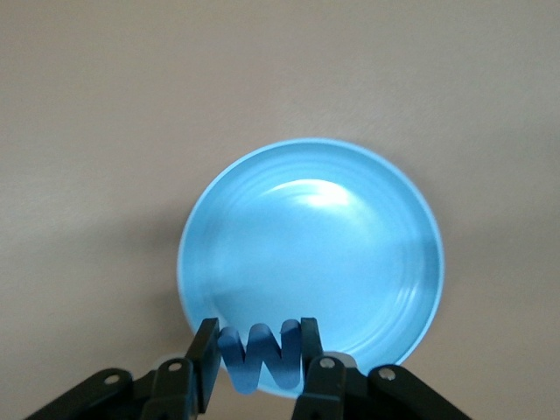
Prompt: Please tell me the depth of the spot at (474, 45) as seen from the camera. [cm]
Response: 26.2 centimeters.

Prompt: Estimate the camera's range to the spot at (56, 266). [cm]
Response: 27.7 centimeters.

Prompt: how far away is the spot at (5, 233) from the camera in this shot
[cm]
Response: 27.5 centimeters.

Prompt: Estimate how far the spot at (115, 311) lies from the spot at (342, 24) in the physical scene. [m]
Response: 0.295 meters.

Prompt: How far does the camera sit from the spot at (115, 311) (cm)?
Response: 27.9 centimeters.

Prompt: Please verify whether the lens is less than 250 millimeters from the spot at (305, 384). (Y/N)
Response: Y.

